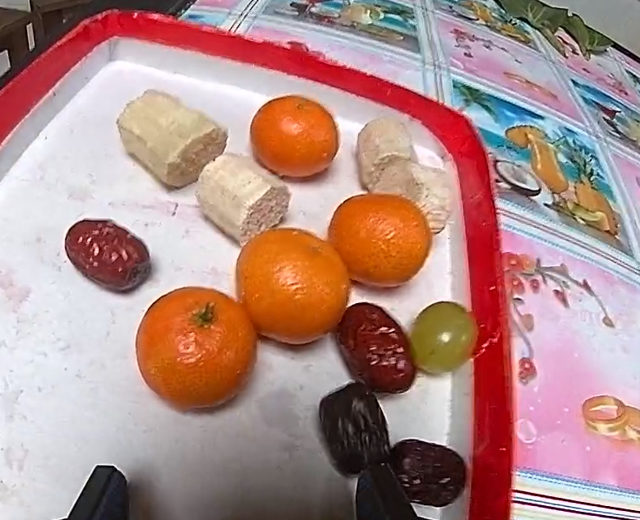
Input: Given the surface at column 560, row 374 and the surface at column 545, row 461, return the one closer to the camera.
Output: surface at column 545, row 461
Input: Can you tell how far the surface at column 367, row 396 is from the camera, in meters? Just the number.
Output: 0.144
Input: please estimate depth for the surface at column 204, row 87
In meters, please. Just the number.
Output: 0.249
